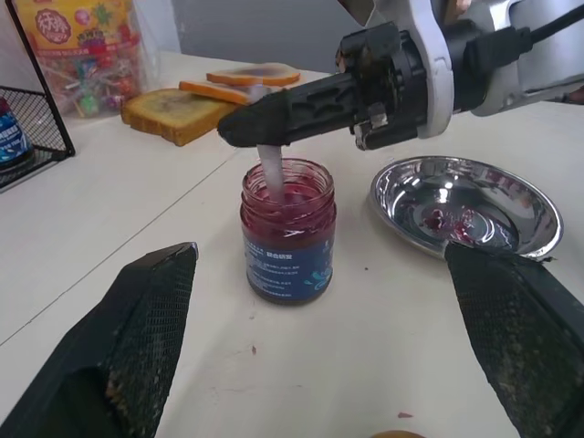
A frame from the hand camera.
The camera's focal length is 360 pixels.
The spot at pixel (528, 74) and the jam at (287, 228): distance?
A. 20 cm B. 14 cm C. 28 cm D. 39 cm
B. 14 cm
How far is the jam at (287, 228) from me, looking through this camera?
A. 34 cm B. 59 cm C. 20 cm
C. 20 cm
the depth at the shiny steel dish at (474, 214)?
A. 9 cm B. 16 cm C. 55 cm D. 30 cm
D. 30 cm
